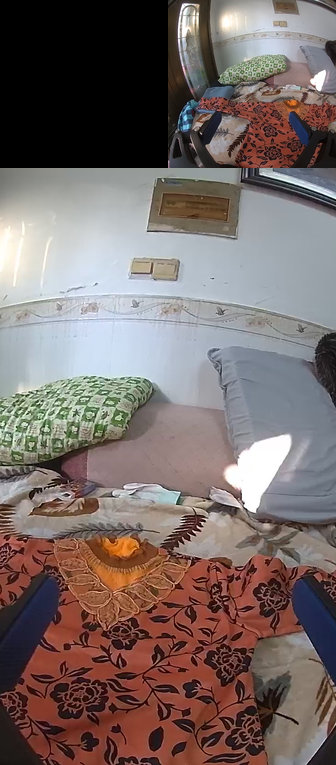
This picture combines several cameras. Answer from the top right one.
- At what distance from the camera does the folded blue cloth @ (219, 91) appear? Tell me briefly.
- About 63.8cm.
- Tell me the distance from the camera to the leaf-print quilt @ (229, 130). Answer in a sentence.
- I'd estimate 36.5cm.
- Checking: how far is the spot at (253, 149) from the green checked pillow @ (255, 68)? Tell me briefly.
- Close to 63.7cm.
- What's the difference between how far the green checked pillow @ (255, 68) is and how far the spot at (226, 123) is from the camera? Tell me briefly.
- Around 32.4cm, I think.
